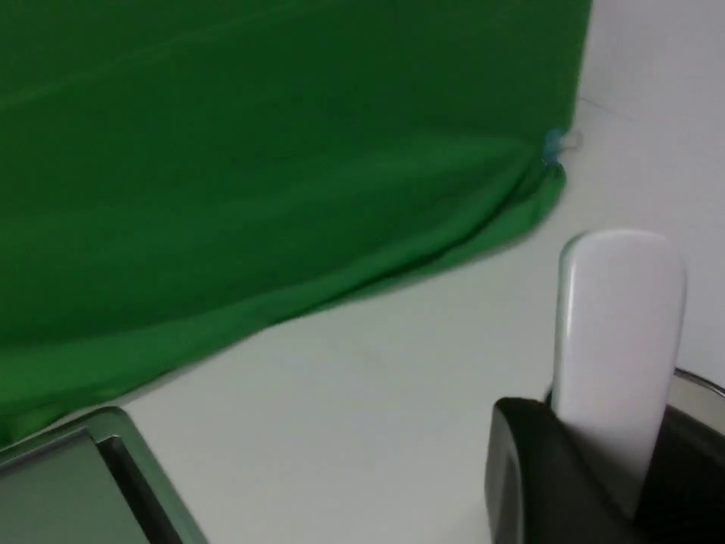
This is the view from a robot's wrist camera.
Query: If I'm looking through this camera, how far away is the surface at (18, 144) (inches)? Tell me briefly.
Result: Roughly 10.6 inches.
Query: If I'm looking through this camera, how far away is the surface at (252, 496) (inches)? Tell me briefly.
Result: Roughly 13.2 inches.
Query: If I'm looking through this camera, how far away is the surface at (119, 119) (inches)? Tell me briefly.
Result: Roughly 11.4 inches.
